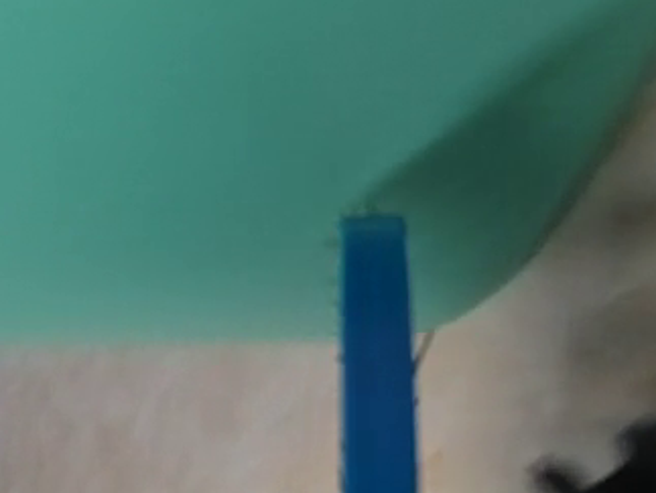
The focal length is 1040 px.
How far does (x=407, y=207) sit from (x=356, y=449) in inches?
3.36

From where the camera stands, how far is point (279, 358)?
303mm

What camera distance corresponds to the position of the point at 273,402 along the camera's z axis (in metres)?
0.30

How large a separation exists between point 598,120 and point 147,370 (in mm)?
237

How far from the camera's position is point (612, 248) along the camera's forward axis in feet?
0.66

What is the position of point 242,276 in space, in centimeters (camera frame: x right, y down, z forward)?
(-1.5, 0.5, 17.7)

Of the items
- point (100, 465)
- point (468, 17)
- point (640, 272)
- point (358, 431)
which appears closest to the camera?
point (358, 431)

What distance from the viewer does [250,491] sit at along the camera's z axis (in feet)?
1.02

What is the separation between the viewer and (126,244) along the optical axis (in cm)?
15.9

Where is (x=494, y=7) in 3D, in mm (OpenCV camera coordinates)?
(26, -38, 162)

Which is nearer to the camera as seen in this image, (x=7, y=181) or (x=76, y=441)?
(x=7, y=181)

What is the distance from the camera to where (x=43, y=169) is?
14.2cm

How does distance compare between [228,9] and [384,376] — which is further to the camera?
[228,9]

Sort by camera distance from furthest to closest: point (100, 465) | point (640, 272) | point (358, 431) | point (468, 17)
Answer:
point (100, 465) > point (640, 272) > point (468, 17) > point (358, 431)

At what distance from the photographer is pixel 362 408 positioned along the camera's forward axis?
104 mm

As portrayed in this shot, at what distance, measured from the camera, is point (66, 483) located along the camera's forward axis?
450 mm

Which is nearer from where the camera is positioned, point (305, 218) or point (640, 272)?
point (305, 218)

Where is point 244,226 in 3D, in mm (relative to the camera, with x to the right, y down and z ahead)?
(-13, -3, 168)

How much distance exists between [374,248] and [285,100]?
0.04m

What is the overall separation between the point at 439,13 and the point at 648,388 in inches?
3.24

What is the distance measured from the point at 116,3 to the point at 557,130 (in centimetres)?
9.0

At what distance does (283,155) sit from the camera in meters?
0.16
